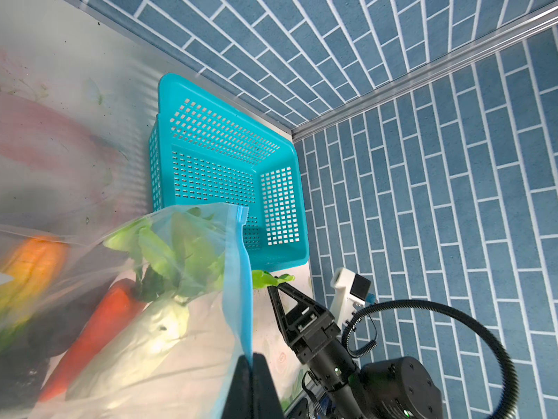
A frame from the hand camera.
**Question:** Camera distance of pixel 221,64 in millimetres? Just the number.
**Answer:** 514

**Question:** What is the distance between the camera and pixel 33,258 in millimetres? Just the number.
**Answer:** 214

**Question:** Tell me how far into the scene pixel 143,69 sits, measured from the camera. Measure in millimetres. Just the number.
**Answer:** 388

**Question:** Where along the depth axis is pixel 291,318, counting from the camera in millimetres? Just the number.
**Answer:** 308

**Question:** Say whether pixel 75,50 sits closer to the lens than pixel 416,68 does. True or false?
**Answer:** True.

**Question:** Please determine how far apart pixel 221,64 and pixel 291,318 are. Measure in millimetres. Just the number.
**Answer:** 493

**Question:** In three-dimensional space, how far apart are pixel 143,69 and pixel 416,68 in millimetres? Just the number.
**Answer:** 664

**Question:** How much distance separates the camera from pixel 78,203 in millimetres? Just the number.
**Answer:** 269

